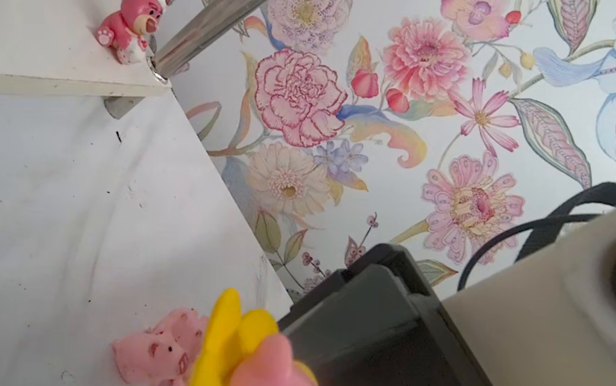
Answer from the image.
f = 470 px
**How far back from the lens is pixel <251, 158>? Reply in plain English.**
Seen from the camera, pixel <251, 158> lies at a depth of 767 mm.

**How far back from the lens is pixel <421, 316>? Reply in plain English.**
Seen from the camera, pixel <421, 316> lies at a depth of 149 mm.

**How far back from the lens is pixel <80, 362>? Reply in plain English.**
Seen from the camera, pixel <80, 362> lies at a depth of 270 mm.

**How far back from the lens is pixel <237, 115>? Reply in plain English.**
Seen from the camera, pixel <237, 115> lies at a depth of 763 mm.

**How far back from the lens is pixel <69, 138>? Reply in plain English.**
Seen from the camera, pixel <69, 138> lies at a depth of 381 mm.

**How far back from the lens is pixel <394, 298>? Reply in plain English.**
Seen from the camera, pixel <394, 298> lies at a depth of 149 mm.

